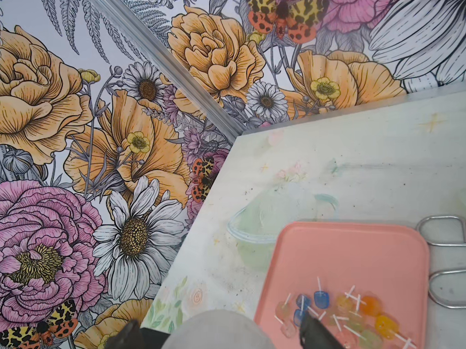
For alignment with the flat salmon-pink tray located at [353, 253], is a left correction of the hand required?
No
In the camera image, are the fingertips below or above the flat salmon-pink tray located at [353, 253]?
Below
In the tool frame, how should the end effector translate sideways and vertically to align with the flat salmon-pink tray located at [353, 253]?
Right: 19.2 cm, down: 13.6 cm
